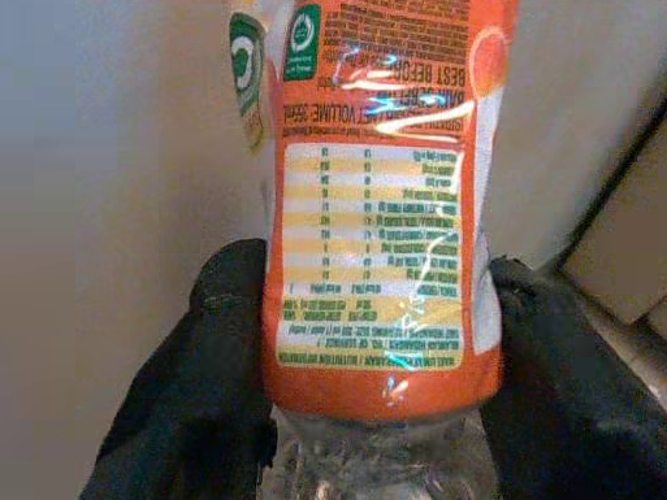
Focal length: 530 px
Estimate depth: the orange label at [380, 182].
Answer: approximately 67 mm
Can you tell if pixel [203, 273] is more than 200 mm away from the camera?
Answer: no
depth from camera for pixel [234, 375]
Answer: approximately 64 mm
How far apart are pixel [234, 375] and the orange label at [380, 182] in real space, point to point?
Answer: approximately 30 mm
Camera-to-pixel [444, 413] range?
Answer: approximately 68 mm
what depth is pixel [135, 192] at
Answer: approximately 189 mm
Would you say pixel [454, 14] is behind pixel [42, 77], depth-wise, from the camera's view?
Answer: no
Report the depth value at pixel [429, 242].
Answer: approximately 68 mm
